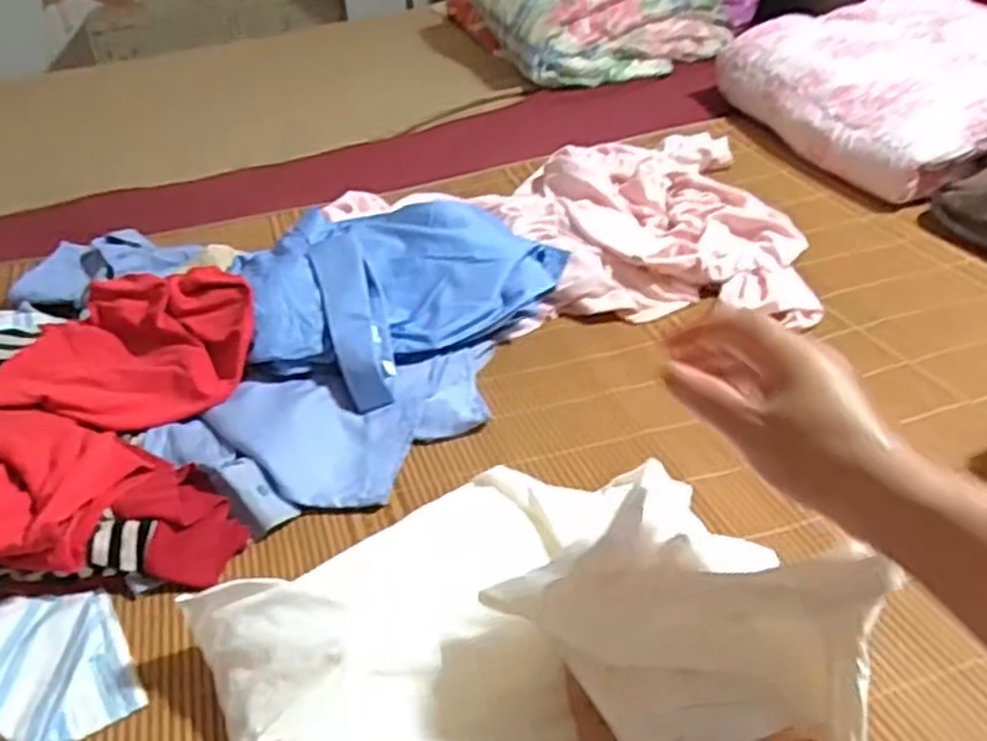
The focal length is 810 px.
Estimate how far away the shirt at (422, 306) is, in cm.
85.8
